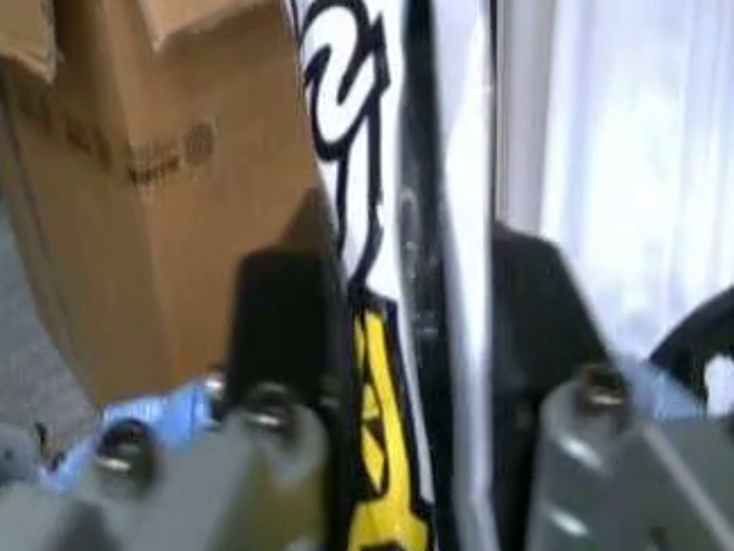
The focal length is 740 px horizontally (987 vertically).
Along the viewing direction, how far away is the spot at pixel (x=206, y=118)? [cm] Somewhere near 55.8cm.
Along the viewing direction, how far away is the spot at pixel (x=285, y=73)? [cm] Somewhere near 59.2cm.
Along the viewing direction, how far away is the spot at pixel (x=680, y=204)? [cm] Somewhere near 59.6cm.
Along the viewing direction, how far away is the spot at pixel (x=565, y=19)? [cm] Somewhere near 56.0cm.
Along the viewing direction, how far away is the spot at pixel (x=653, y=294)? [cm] Somewhere near 62.7cm.
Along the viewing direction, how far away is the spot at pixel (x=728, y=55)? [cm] Somewhere near 54.4cm.
